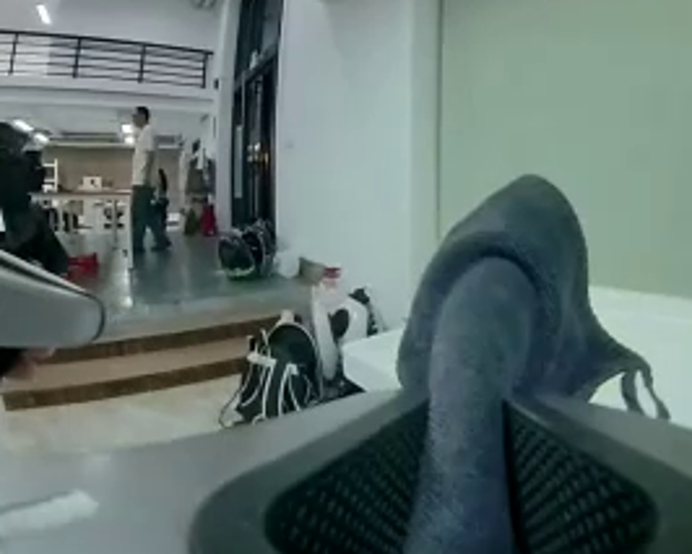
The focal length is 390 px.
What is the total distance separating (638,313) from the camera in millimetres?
619

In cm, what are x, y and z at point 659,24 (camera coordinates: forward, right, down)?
(89.0, 105.7, -88.4)

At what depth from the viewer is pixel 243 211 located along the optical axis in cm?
510.8

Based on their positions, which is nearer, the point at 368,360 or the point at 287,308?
the point at 368,360

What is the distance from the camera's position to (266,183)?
14.369 ft

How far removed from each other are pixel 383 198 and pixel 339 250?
2.120 feet

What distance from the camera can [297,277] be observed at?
3.196m

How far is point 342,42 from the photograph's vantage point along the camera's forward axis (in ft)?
8.178

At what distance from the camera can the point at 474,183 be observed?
6.030 ft

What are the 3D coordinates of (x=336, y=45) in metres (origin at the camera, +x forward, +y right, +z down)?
(2.565, -0.145, -1.632)

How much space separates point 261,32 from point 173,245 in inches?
108.64

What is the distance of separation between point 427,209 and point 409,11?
112.8 centimetres

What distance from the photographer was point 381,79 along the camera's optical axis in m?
2.132

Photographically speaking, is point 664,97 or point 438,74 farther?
point 438,74

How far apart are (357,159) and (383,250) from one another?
0.622m

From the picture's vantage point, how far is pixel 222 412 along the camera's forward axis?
181.7 centimetres

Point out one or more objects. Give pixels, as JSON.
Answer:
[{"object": "cloth", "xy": [485, 326]}]

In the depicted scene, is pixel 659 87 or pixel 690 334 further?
pixel 659 87
